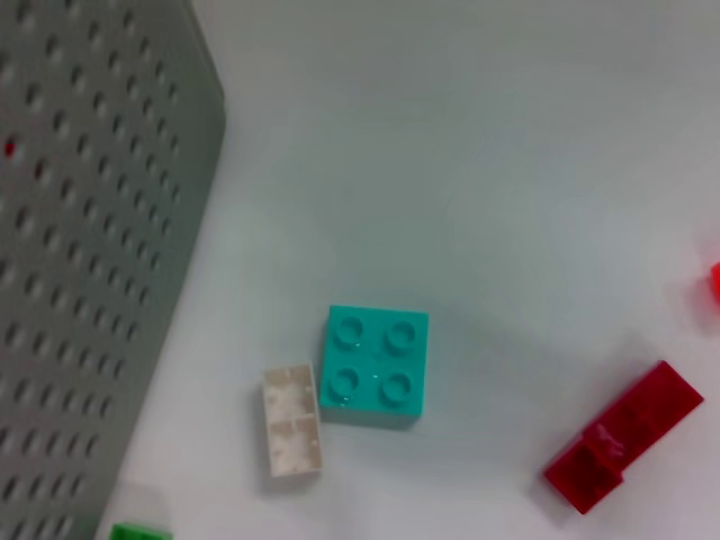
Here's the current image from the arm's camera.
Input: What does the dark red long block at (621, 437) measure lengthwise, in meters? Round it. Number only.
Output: 0.05
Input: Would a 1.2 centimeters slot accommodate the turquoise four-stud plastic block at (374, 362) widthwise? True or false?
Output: False.
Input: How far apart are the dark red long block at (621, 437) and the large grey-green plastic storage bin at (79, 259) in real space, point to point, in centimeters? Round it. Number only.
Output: 15
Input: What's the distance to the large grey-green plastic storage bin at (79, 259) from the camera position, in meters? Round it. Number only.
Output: 0.15
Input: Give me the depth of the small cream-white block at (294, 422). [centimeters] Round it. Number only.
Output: 20
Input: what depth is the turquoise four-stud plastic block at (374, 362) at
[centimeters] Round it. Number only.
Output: 21
